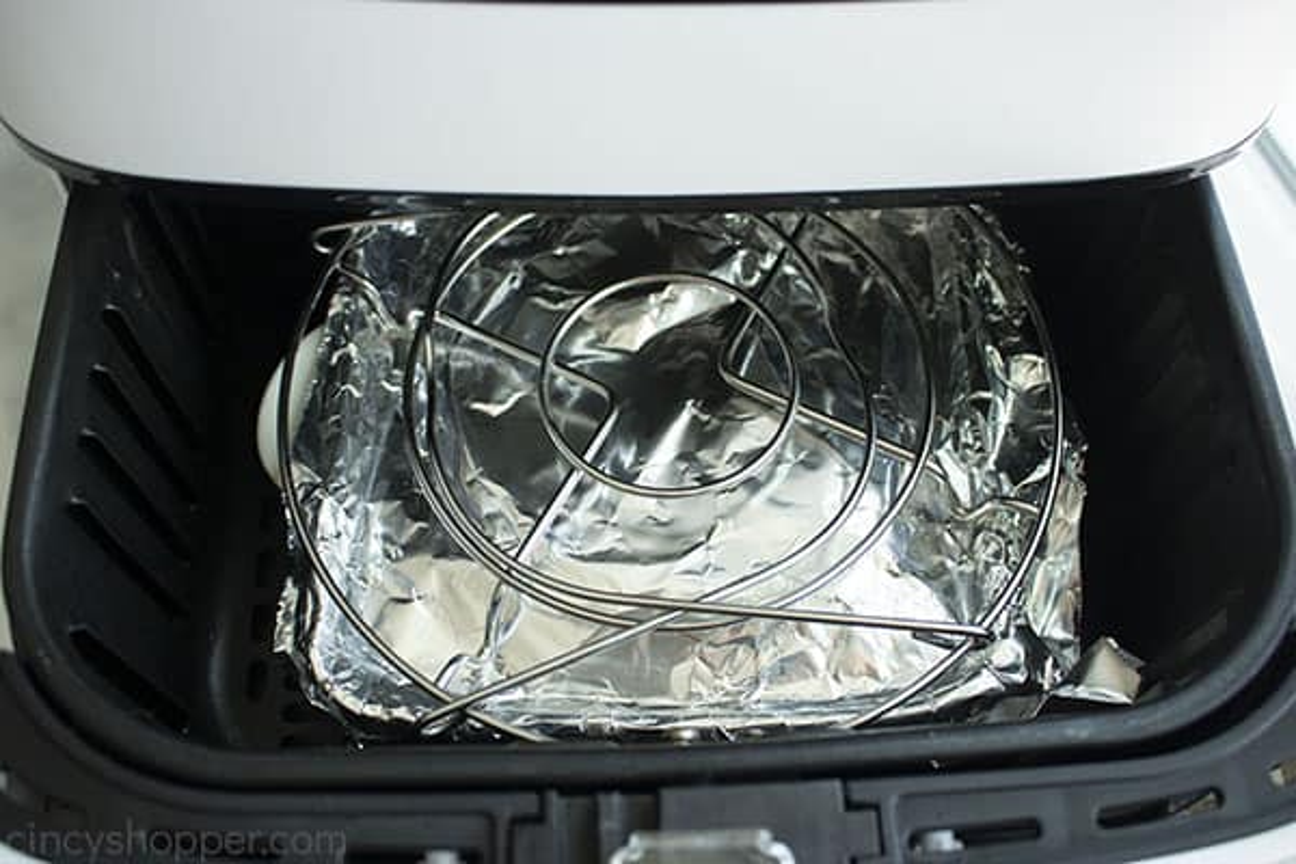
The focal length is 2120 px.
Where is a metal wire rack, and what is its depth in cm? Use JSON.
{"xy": [582, 459], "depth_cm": 47.6}
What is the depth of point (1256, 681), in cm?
38.8
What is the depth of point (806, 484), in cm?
47.5
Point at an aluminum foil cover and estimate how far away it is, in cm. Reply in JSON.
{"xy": [687, 422], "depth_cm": 48.6}
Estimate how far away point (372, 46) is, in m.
0.373
